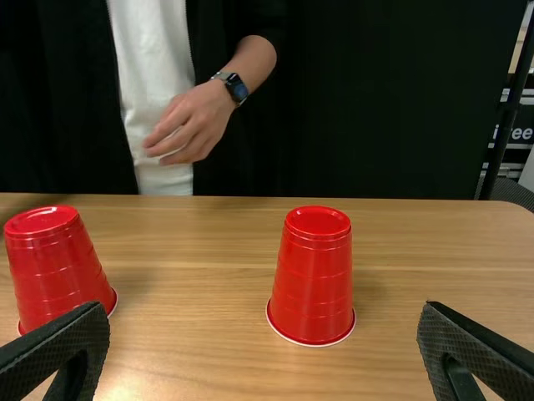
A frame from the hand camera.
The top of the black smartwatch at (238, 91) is 22.8 centimetres above the table.
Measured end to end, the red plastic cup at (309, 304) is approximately 13.6 centimetres.
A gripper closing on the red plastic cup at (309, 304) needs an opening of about 7.2 centimetres.
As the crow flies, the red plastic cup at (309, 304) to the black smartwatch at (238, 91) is 35.3 centimetres.
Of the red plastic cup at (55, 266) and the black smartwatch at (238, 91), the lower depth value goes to the red plastic cup.
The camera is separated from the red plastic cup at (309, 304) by 30.3 centimetres.
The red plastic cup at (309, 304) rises 11.6 centimetres from the table.
